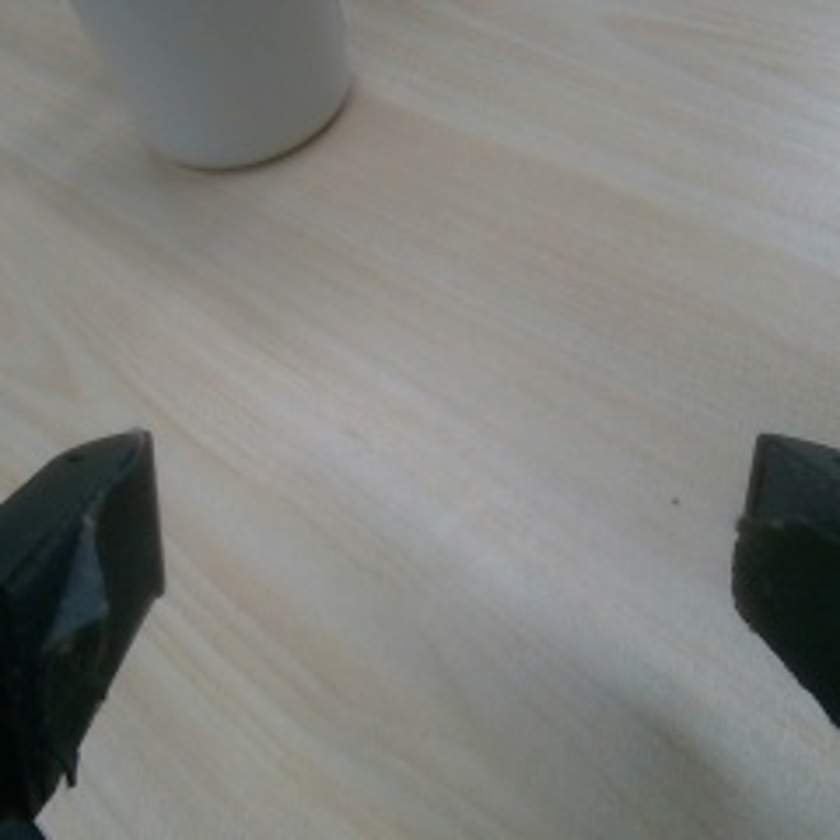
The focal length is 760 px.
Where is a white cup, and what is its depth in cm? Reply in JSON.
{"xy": [232, 64], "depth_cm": 19.9}
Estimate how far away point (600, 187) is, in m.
0.199
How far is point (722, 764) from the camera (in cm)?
12.5
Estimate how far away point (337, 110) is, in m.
0.230
